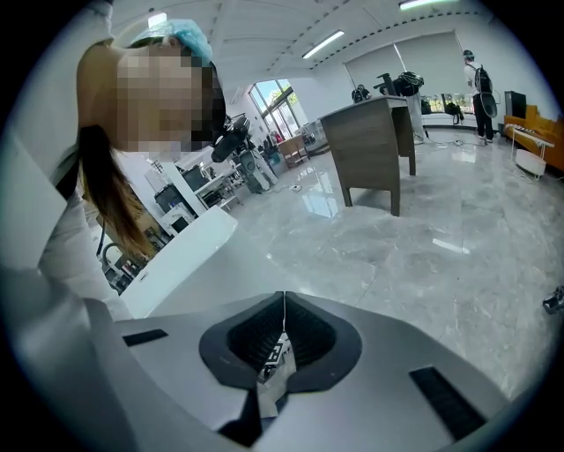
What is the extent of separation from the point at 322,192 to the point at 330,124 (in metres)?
0.914

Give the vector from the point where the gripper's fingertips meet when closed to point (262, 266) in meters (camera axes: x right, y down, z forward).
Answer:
(-0.064, 0.071, 0.297)

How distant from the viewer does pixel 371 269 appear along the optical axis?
2.054ft

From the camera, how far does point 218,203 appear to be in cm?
297.4

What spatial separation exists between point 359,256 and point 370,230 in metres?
0.229

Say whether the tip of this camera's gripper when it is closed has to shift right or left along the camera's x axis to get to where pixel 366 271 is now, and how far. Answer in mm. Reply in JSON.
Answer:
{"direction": "right", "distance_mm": 449}

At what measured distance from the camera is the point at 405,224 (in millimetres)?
702

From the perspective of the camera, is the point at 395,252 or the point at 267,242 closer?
the point at 395,252

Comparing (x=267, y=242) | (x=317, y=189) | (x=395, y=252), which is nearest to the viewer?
(x=395, y=252)

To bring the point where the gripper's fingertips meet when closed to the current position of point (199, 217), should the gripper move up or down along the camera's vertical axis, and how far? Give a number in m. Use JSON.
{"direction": "up", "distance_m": 0.116}

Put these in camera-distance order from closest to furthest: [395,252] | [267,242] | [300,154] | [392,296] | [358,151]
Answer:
[392,296]
[395,252]
[358,151]
[267,242]
[300,154]

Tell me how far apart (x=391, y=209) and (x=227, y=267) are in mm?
1064

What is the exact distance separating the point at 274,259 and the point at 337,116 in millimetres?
1111

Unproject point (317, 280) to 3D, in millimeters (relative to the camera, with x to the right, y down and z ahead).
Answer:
(195, 317, 738)

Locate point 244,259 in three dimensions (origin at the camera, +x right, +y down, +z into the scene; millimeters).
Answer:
(-108, 89, 341)

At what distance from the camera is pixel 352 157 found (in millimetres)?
795

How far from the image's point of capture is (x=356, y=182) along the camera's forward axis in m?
0.899

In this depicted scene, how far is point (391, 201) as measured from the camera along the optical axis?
0.759m

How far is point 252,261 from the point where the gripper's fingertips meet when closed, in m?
0.278

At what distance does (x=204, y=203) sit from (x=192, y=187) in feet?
1.526

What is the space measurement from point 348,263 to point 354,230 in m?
0.280

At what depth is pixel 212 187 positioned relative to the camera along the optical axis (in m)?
2.525

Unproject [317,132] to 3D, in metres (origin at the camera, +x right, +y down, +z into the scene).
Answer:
(1.321, -3.754, 4.577)

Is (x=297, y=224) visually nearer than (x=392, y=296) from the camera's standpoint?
No

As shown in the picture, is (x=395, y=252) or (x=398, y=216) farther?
(x=398, y=216)

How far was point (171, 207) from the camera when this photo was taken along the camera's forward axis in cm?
223.7

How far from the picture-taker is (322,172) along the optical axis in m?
2.202
